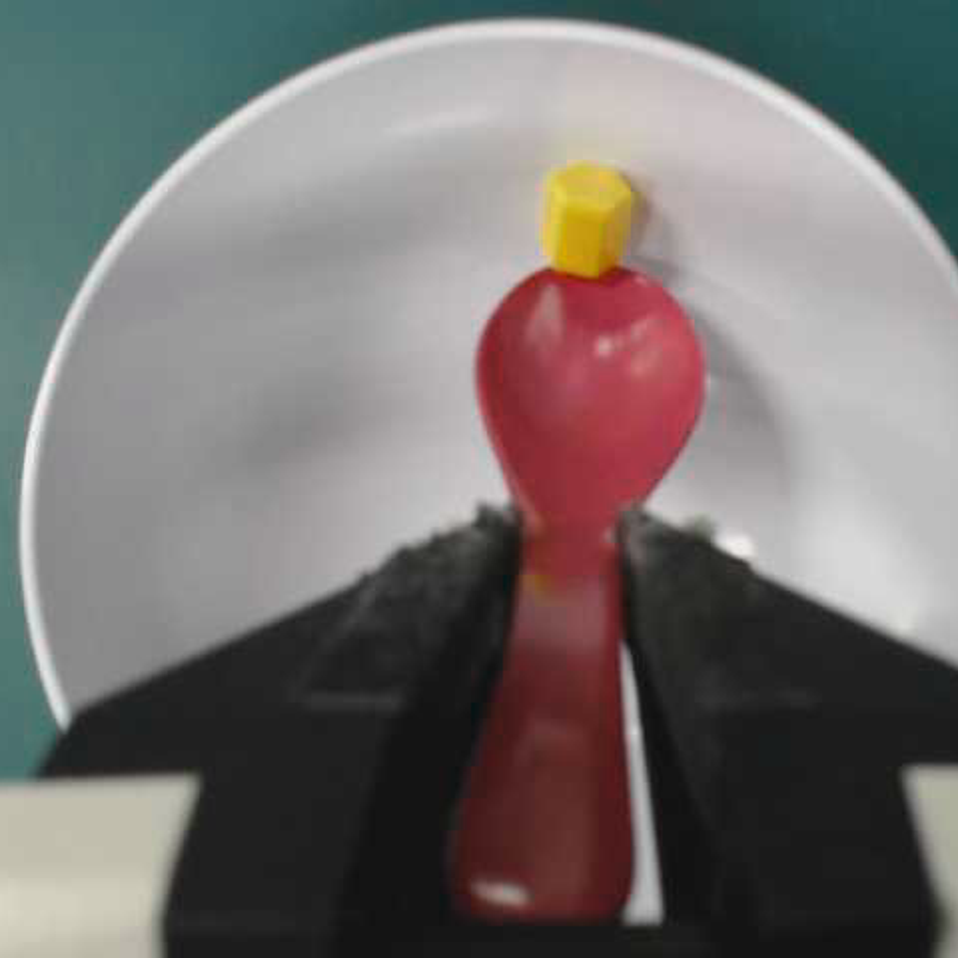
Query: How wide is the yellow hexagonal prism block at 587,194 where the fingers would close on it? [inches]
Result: Somewhere near 0.6 in.
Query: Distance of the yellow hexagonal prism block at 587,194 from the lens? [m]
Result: Somewhere near 0.207 m.
